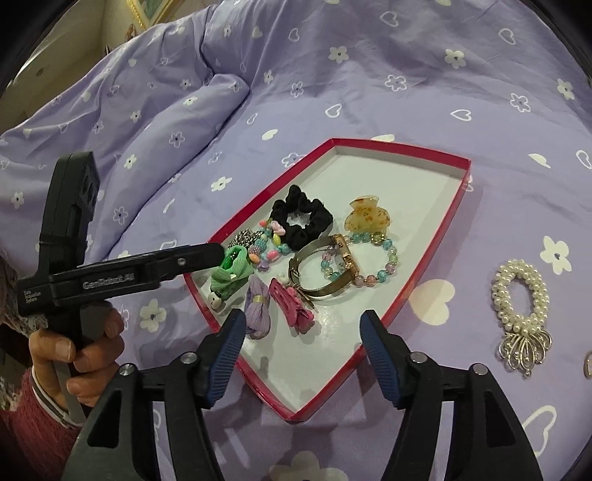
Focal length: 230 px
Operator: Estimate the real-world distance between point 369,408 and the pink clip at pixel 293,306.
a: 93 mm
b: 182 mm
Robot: a: 93 mm
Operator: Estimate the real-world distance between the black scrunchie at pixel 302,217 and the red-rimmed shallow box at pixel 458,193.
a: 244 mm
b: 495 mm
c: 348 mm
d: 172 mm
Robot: d: 172 mm
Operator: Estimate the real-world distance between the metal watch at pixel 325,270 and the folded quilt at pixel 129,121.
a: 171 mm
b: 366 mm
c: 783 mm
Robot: c: 783 mm
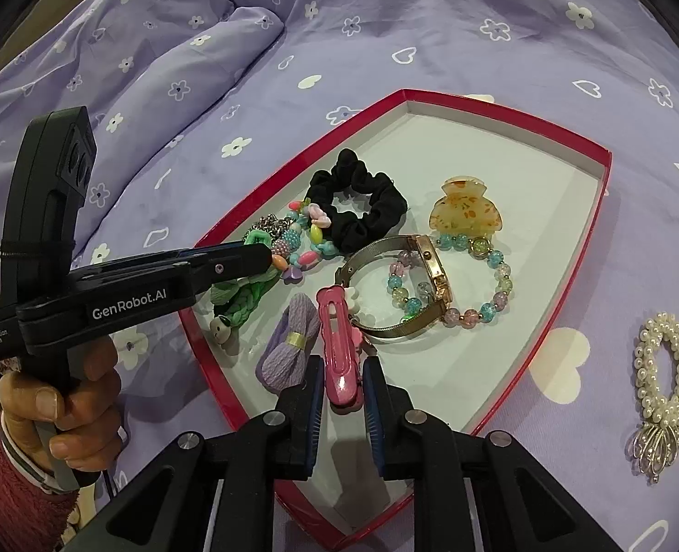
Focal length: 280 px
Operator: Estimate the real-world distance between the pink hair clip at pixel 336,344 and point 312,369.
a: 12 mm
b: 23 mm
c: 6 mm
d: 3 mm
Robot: b: 23 mm
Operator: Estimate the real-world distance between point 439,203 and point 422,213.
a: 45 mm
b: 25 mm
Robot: b: 25 mm
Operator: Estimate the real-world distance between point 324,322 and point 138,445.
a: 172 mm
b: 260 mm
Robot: a: 172 mm
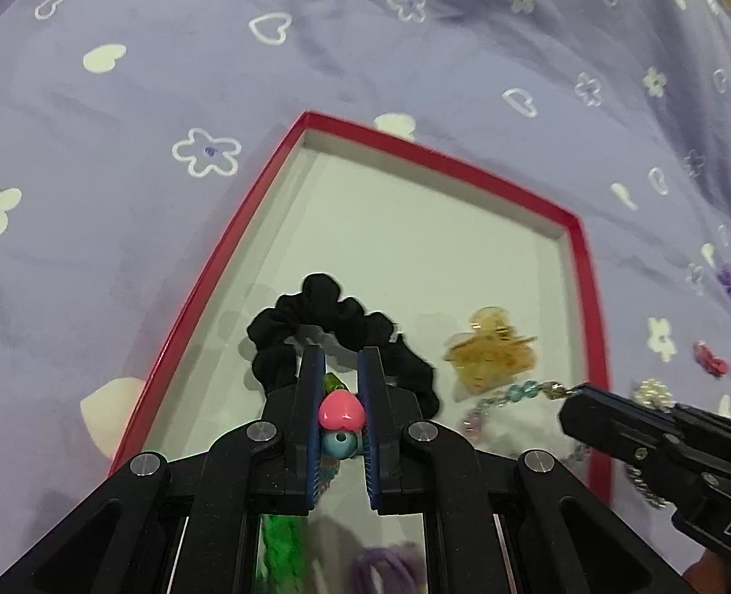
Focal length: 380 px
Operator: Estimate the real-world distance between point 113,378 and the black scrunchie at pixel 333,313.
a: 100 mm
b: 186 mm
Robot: a: 100 mm
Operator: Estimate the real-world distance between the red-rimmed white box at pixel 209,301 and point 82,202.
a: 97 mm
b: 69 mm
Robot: a: 97 mm
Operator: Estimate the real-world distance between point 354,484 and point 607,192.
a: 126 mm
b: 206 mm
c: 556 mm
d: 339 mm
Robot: d: 339 mm
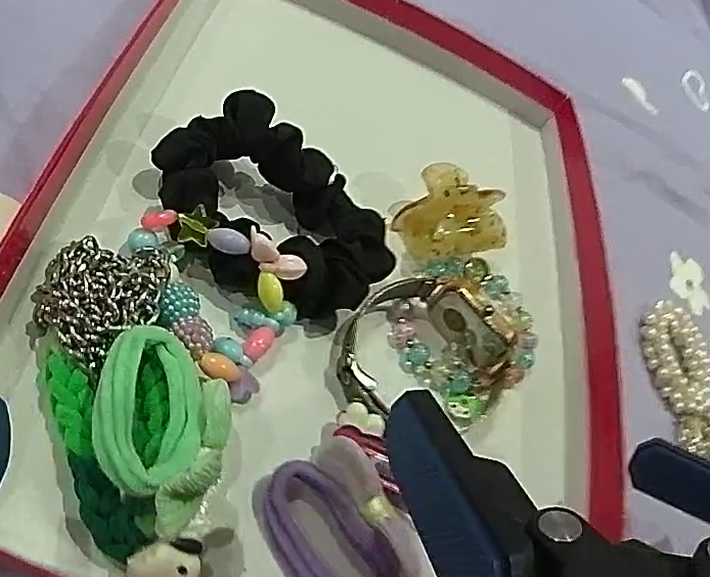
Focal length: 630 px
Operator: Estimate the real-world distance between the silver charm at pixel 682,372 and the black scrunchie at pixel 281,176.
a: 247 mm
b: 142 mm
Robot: a: 247 mm
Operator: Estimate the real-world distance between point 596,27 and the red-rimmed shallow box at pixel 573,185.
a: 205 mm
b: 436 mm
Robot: a: 205 mm
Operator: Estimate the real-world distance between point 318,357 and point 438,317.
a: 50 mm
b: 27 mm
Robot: a: 50 mm
